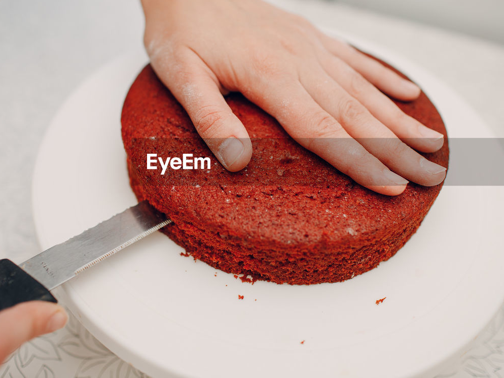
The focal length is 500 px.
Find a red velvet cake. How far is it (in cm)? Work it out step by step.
Pixel: (266, 195)
Edges: (126, 151), (409, 237)
Size in pixels = sqrt((409 - 126)**2 + (237 - 151)**2) = 296 px
Physical size ~ 15.5 cm
Distance = focal length * physical size / size in pixels = 500 * 15.5 / 296 = 26.2 cm
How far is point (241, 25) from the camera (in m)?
0.32
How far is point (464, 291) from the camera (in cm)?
26.4
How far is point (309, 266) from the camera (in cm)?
25.9
